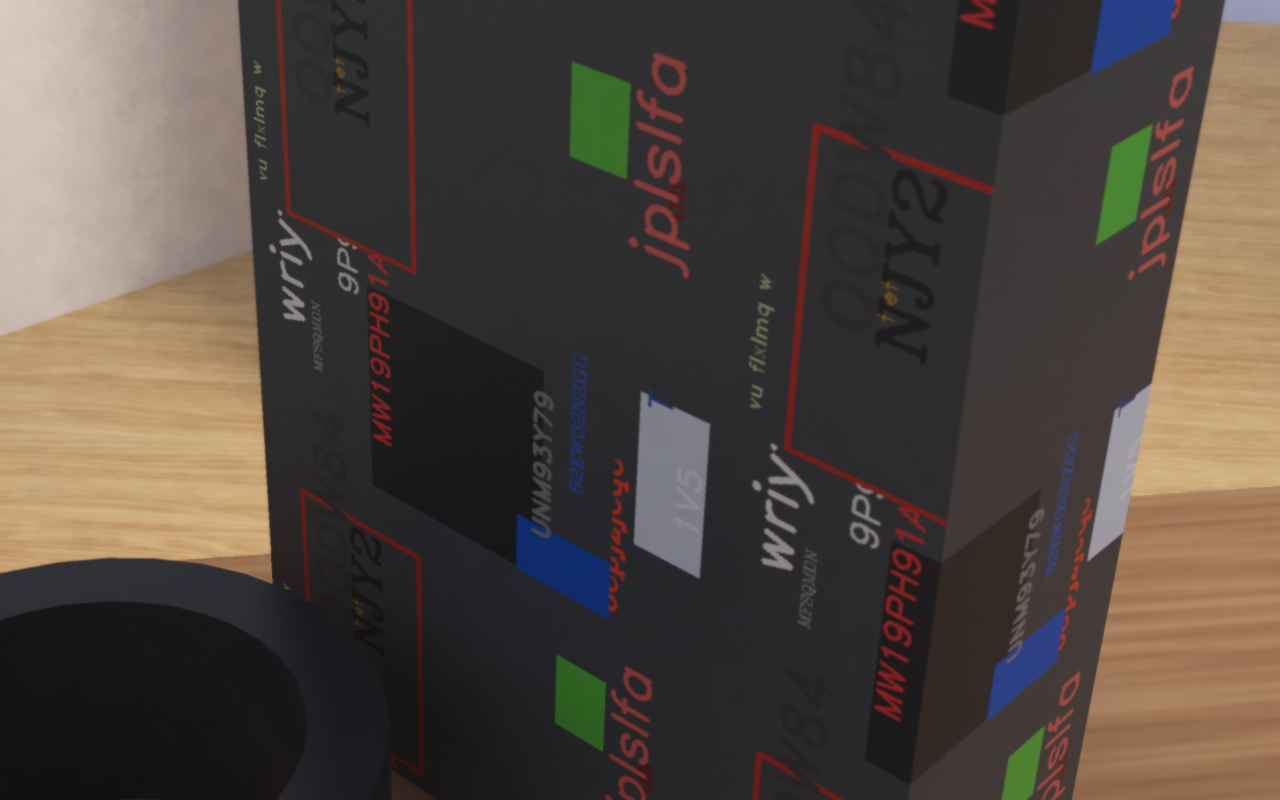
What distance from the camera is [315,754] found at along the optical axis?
35.8 cm

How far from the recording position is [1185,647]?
472mm

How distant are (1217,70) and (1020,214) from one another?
181.67 inches

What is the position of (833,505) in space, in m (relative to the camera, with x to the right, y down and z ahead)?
(0.029, 0.016, 0.316)

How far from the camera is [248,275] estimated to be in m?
3.68

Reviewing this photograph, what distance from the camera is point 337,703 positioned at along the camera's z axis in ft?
1.21

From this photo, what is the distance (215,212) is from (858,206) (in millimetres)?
3477

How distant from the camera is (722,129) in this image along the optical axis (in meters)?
0.30

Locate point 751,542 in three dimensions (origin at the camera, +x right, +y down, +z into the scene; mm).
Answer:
(17, 22, 331)

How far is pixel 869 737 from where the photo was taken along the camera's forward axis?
330 mm

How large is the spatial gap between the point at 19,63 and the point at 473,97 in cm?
313.4

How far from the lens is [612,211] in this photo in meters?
0.32

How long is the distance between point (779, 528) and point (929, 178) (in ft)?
0.22

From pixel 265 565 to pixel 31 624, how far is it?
0.323ft

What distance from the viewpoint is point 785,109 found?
29.4 cm

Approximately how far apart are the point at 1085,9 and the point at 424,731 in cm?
20.4

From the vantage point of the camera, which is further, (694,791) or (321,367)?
(321,367)

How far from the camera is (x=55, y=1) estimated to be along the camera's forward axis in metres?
3.29

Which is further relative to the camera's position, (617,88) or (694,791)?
(694,791)

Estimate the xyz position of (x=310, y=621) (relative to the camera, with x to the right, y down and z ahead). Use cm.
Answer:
(-6.0, 4.1, 38.9)

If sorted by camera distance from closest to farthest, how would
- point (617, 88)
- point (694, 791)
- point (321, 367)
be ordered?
point (617, 88) < point (694, 791) < point (321, 367)

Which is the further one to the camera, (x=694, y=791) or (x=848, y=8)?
(x=694, y=791)

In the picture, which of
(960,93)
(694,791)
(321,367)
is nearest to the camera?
(960,93)
